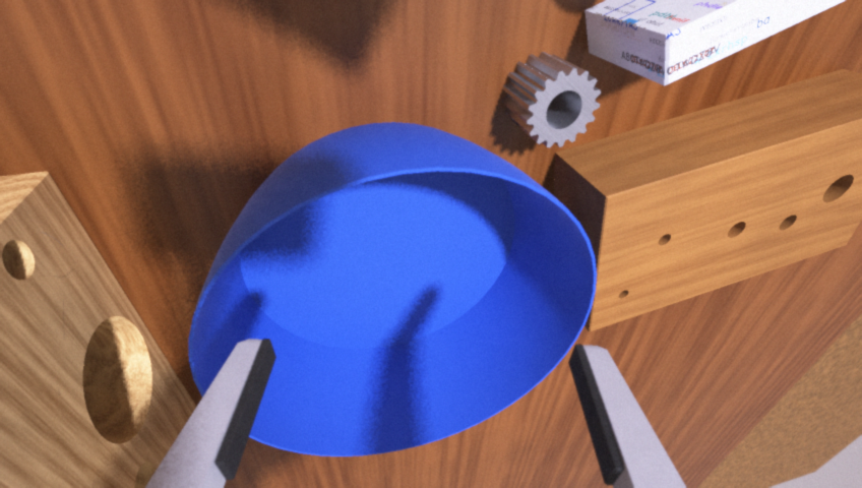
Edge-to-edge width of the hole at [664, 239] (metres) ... 0.006
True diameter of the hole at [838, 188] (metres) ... 0.014
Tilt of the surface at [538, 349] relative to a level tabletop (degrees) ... 85
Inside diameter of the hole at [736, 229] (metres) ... 0.009
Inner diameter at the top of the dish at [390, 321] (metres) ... 0.135
